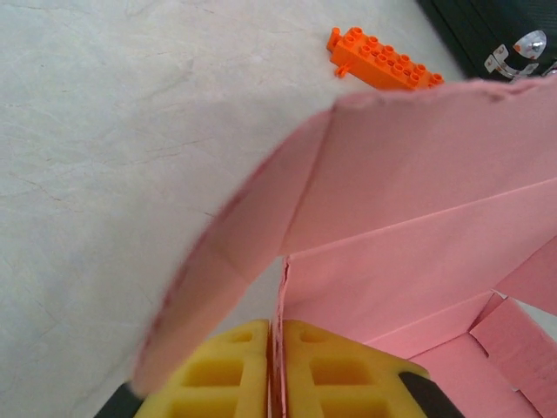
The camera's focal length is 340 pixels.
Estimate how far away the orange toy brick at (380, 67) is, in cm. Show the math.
True size ≈ 3.8 cm
Edge pixels: (371, 84), (392, 47)
Apparent size = √((392 - 371)² + (84 - 47)²) = 43 px
Depth = focal length · true size / apparent size = 340 · 3.8 / 43 = 30.0 cm
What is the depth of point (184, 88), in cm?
26.0
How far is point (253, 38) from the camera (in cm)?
30.1
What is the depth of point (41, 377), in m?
0.161
